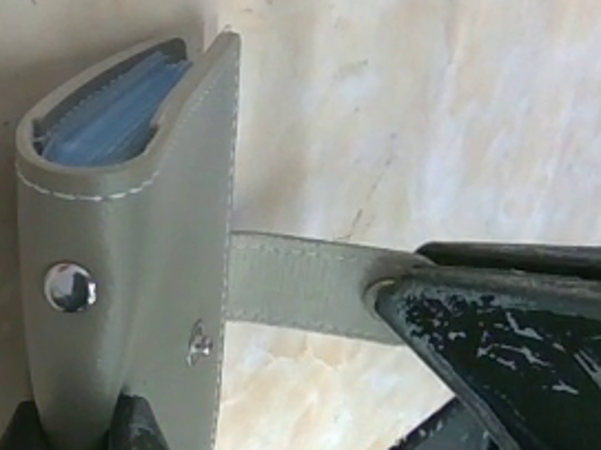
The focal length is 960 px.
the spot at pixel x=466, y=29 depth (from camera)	281mm
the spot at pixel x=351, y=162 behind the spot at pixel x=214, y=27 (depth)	63mm
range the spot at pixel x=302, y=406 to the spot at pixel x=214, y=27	121mm
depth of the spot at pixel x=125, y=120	136mm
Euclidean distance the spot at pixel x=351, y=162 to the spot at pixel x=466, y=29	59mm
